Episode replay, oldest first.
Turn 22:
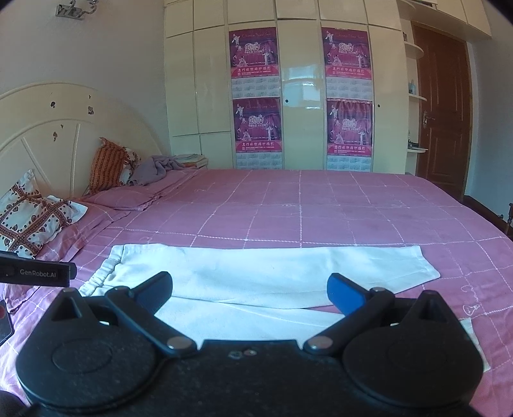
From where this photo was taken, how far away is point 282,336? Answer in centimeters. Roughly 36.4 cm.
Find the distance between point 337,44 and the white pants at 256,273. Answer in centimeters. About 187.3 cm, straight-line.
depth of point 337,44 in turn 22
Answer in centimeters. I'd say 143.4 cm.
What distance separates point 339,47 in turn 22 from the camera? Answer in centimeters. It's about 144.3 cm away.
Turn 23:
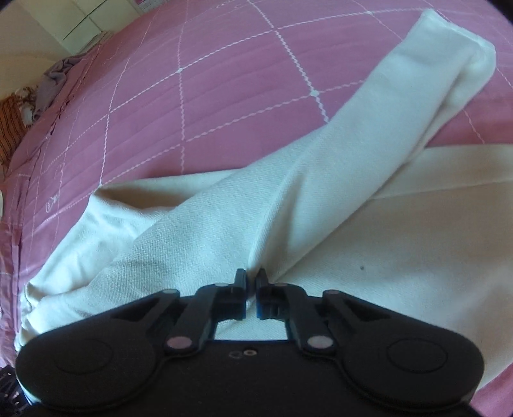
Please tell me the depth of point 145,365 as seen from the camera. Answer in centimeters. 4.5 cm, roughly.
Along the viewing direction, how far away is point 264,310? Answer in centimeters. Around 10.0 cm.
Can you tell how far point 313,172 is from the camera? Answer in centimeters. Estimated at 13.4 cm.
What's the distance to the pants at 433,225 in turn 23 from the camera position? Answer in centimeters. Looks like 13.0 cm.
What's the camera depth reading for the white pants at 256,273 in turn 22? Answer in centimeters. Looks like 52.3 cm.
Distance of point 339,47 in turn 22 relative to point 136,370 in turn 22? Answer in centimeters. Looks like 209.8 cm.
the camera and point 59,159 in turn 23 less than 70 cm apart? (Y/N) Y.
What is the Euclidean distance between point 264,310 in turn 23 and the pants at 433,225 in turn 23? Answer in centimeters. 12.7 cm or so.
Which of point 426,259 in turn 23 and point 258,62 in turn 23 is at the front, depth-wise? Point 426,259 in turn 23 sits closer.
